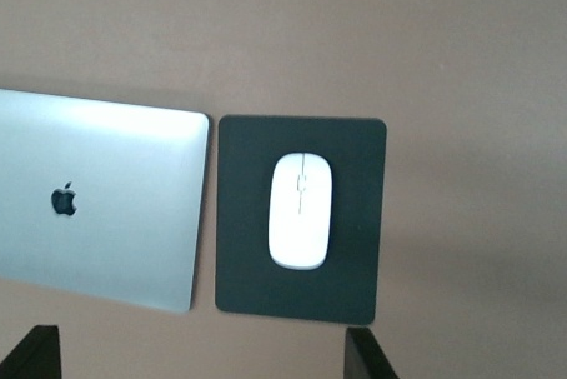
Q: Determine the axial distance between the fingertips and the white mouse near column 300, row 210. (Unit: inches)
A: 12.1in.
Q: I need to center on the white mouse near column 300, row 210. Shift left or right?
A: Right.
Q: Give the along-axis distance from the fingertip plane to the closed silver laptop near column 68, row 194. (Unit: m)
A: 0.359m.
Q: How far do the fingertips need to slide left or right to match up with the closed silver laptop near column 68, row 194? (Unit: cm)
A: 16.8cm left.
